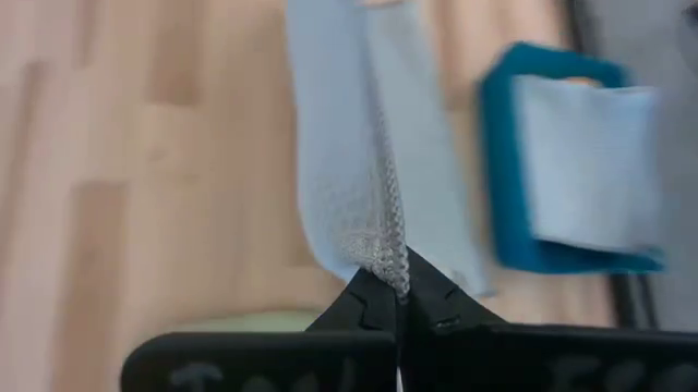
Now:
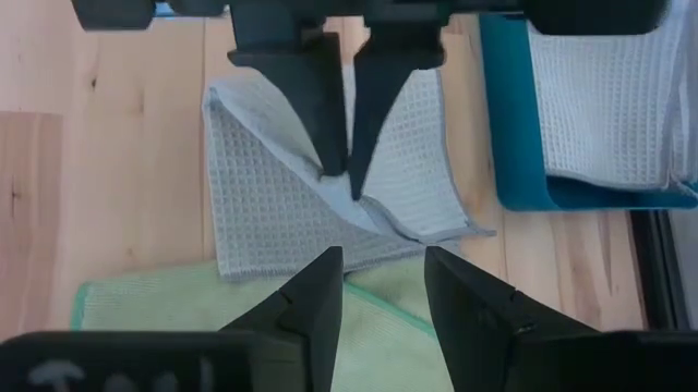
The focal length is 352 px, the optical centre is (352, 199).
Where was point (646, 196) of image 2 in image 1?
[619, 258]
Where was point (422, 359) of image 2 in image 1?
out of view
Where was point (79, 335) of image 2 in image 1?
on the gripper
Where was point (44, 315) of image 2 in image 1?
[106, 362]
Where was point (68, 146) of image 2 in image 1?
[132, 211]
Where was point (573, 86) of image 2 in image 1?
[557, 162]
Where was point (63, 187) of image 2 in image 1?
[127, 247]
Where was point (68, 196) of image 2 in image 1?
[131, 255]
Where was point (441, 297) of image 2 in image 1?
on the gripper
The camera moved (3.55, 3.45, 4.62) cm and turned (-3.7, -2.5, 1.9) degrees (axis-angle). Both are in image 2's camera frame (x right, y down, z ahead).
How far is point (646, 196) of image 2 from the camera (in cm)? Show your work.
In image 1: (619, 258)
Lens distortion: small
With the camera's turn undone = (619, 258) rotated by (3.7, 2.5, -1.9) degrees = (643, 227)
Disparity in y = 227 - 196 = 31 px
Pixels from centre = 227 - 199 = 28 px
Depth = (focal length × move down - pixels from centre × move ahead) / disparity = (352 × 3.45 - 28 × 4.62) / 31 = (1214.4 - 129.36) / 31 = 1085.04 / 31 = 35.0 cm
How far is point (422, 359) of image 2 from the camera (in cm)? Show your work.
In image 1: out of view, so can't triangulate
Estimated depth ≈ 29.5 cm
